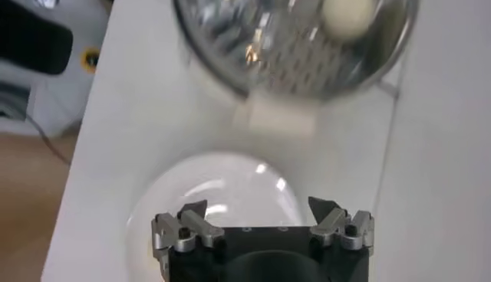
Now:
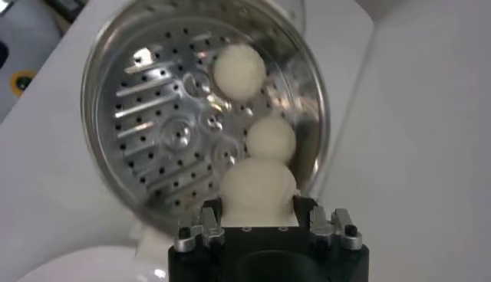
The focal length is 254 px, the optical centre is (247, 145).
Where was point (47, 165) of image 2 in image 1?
[141, 93]
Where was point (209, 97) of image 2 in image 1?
out of view
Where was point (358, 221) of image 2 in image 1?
[455, 95]
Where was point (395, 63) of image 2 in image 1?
out of view
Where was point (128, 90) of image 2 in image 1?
out of view
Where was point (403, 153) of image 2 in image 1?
out of view
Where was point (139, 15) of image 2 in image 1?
out of view
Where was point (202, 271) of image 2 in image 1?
on the gripper
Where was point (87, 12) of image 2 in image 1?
out of view
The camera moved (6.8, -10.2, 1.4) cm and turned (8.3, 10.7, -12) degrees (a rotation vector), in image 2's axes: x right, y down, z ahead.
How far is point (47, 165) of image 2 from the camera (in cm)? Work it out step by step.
Same point in image 1: (141, 93)
Lens distortion: small
With the camera's turn undone = (141, 93) rotated by (-8.3, -10.7, 12) degrees = (95, 100)
Shift in y = 100 − 165 = -65 px
Pixels from centre = 100 − 145 = -45 px
Depth = (focal length × move down − pixels from centre × move ahead) ÷ shift = (254 × (-10.2) − (-45) × 1.4) ÷ (-65) = (-2590.8 − (-63)) ÷ (-65) = -2527.8 ÷ (-65) = 38.9 cm
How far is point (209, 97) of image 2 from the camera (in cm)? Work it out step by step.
Same point in image 1: out of view, so can't triangulate
Estimated depth ≈ 35.4 cm
